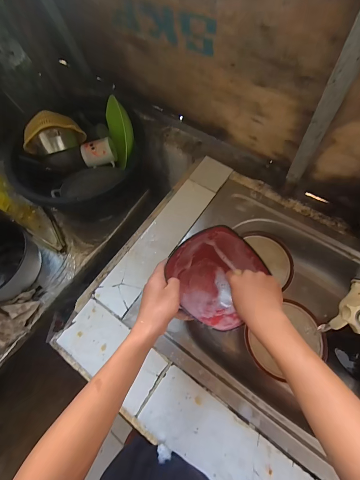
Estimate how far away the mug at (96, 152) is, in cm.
83.1
